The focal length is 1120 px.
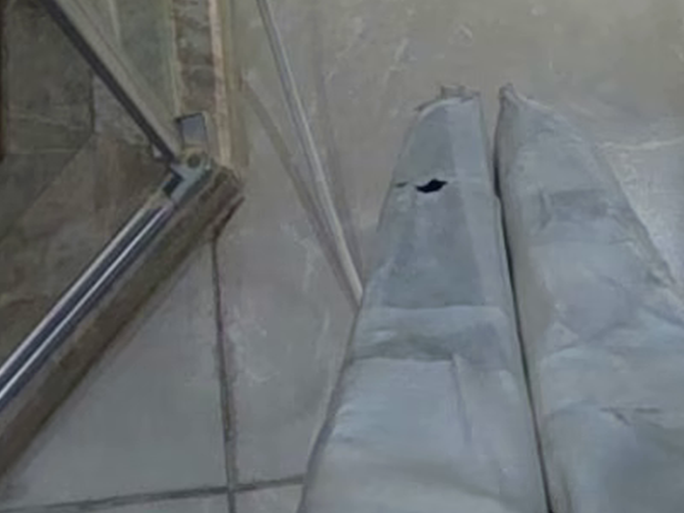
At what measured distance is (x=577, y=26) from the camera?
654mm

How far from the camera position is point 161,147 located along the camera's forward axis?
56.5 centimetres

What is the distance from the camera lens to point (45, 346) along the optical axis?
0.577 meters

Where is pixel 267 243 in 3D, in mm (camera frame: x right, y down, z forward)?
(-43, -7, 631)

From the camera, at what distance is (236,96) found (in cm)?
63.9

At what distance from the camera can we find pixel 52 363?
57.9 cm

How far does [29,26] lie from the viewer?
64.7cm

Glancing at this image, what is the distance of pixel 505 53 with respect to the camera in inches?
25.70

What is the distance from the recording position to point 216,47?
2.043 feet

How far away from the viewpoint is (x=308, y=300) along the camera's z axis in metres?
0.624

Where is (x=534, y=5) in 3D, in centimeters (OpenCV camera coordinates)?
(11.5, -15.0, 65.9)

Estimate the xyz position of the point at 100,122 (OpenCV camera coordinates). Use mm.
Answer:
(-134, -74, 614)
